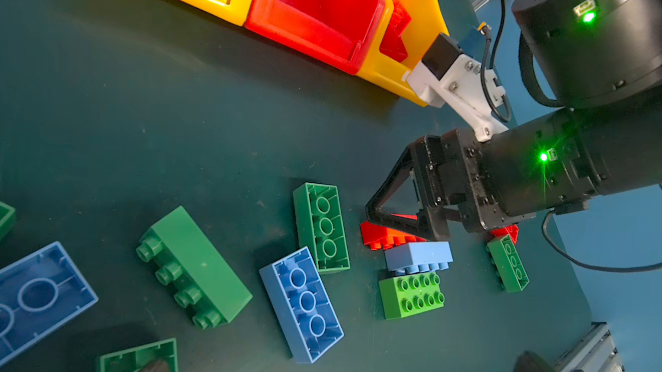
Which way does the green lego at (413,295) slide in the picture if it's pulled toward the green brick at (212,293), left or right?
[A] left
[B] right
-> [A] left
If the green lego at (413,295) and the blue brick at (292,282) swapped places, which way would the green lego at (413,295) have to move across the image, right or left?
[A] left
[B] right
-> [A] left
